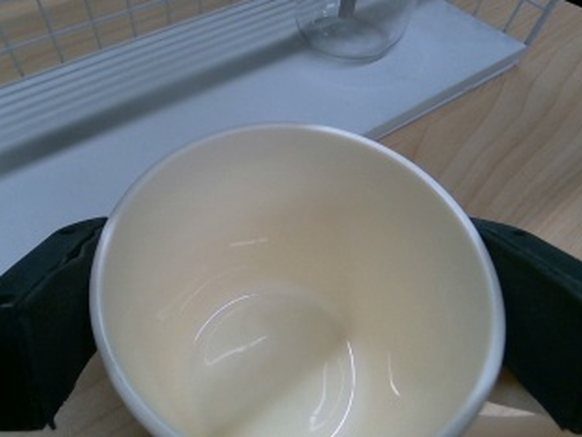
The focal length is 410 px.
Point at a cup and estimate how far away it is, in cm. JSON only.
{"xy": [352, 23], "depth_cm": 23.2}
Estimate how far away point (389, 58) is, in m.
0.259
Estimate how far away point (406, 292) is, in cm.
9.8
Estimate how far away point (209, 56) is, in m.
0.258
